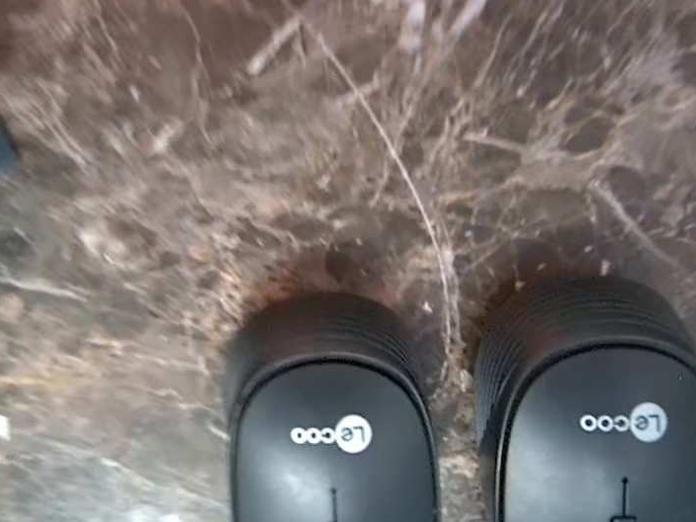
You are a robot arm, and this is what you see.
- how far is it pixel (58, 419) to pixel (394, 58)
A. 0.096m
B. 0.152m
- B
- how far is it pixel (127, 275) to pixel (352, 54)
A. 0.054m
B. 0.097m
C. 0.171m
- B
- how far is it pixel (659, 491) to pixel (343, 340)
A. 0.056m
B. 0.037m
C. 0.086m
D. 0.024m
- C
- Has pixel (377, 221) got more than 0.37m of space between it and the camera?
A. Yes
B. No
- B
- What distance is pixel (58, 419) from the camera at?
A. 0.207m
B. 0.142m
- A
